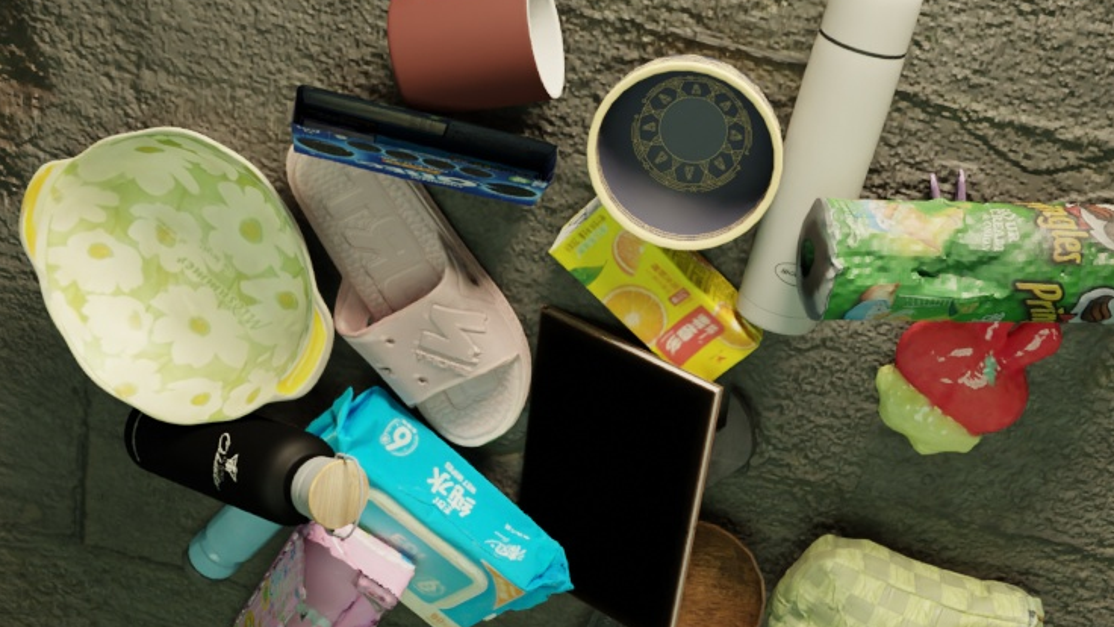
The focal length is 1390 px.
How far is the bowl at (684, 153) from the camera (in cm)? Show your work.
Opposite edges: (586, 153), (783, 153)
Physical size parallel to the image plane ~ 11.6 cm
Apparent size = 783 - 586 = 197 px
Depth = focal length * physical size / apparent size = 1390 * 11.6 / 197 = 81.8 cm
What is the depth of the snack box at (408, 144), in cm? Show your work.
Opposite edges: (291, 117), (553, 177)
Physical size parallel to the image plane ~ 15.8 cm
Apparent size = sqrt((553 - 291)**2 + (177 - 117)**2) = 269 px
Depth = focal length * physical size / apparent size = 1390 * 15.8 / 269 = 81.6 cm
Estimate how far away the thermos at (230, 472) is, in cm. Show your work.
Opposite edges: (126, 418), (365, 506)
Physical size parallel to the image plane ~ 16.5 cm
Apparent size = sqrt((365 - 126)**2 + (506 - 418)**2) = 255 px
Depth = focal length * physical size / apparent size = 1390 * 16.5 / 255 = 89.9 cm
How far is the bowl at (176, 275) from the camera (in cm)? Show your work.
Opposite edges: (122, 133), (233, 420)
Physical size parallel to the image plane ~ 19.8 cm
Apparent size = sqrt((233 - 122)**2 + (420 - 133)**2) = 308 px
Depth = focal length * physical size / apparent size = 1390 * 19.8 / 308 = 89.4 cm
